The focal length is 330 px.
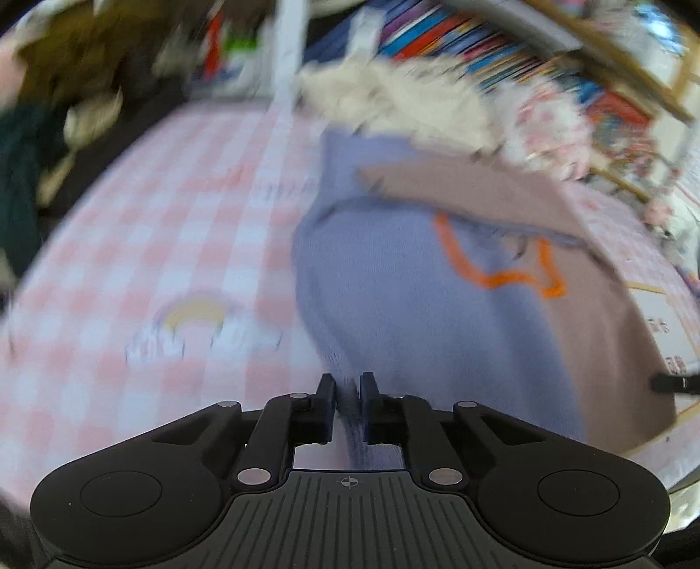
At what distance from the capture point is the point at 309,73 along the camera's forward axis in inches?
15.64

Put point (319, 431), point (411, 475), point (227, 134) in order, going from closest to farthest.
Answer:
point (411, 475)
point (319, 431)
point (227, 134)

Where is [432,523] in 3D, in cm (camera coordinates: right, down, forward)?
(1.4, 3.8, 4.6)

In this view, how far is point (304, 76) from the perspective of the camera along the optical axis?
0.399 meters

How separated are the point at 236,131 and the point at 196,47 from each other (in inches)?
13.83

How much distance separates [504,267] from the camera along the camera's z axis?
0.878ft

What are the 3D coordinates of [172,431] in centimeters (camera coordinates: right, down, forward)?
(-4.7, 3.4, 7.3)

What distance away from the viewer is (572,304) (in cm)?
26.4

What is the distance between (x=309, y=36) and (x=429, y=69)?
0.743ft

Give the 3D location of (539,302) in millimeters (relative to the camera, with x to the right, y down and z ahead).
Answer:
(156, 0, 238)

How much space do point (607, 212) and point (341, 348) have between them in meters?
0.618

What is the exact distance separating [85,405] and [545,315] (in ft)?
1.101

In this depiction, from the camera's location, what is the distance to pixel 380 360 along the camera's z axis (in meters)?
0.198

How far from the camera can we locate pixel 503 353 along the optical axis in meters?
0.213

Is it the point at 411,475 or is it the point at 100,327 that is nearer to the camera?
the point at 411,475

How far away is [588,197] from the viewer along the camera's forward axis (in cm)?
49.7

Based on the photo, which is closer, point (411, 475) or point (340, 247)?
point (411, 475)

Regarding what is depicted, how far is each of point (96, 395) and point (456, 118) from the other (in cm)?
57.2

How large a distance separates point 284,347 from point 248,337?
0.024 meters

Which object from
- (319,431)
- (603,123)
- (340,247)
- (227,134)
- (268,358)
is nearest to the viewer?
(319,431)

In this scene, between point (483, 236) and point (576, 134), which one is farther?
point (576, 134)

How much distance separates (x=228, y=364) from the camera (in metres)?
0.186

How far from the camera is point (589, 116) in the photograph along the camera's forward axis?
494 millimetres
